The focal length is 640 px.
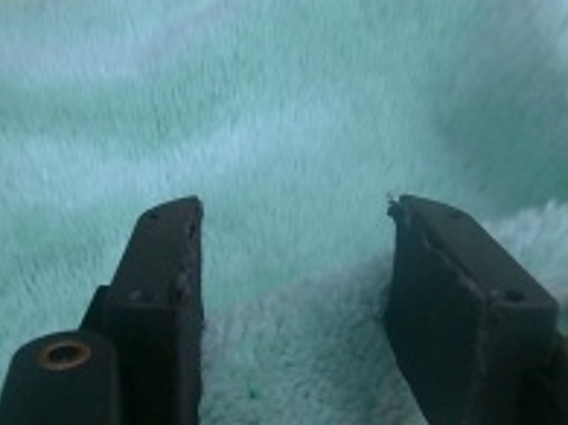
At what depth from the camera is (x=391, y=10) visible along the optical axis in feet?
0.563

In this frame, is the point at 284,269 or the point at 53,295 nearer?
the point at 284,269

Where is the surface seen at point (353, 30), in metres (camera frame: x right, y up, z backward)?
(0.019, 0.049, -0.172)

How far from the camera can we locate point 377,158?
0.158 meters

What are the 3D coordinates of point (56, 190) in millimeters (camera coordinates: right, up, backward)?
(-64, 6, -174)

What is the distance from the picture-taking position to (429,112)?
164mm

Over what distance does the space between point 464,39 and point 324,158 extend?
1.90 inches

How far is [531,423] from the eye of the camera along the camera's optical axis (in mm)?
70

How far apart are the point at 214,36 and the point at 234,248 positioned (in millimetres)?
66

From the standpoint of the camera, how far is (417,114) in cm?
16.4

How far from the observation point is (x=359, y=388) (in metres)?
0.108

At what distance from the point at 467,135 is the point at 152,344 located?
0.362 ft

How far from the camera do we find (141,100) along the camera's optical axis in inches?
7.29

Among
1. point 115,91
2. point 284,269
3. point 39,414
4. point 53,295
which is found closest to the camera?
point 39,414

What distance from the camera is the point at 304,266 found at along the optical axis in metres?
0.140

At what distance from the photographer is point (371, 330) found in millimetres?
115

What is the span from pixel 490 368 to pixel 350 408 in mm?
39

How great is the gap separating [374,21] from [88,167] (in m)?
0.089

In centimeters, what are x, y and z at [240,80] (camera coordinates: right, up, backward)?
(-1.2, 3.5, -17.0)

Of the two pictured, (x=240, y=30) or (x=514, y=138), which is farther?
(x=240, y=30)

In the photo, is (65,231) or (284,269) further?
(65,231)

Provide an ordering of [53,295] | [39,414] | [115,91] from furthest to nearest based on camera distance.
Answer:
[115,91]
[53,295]
[39,414]

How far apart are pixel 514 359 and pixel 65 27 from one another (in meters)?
0.180
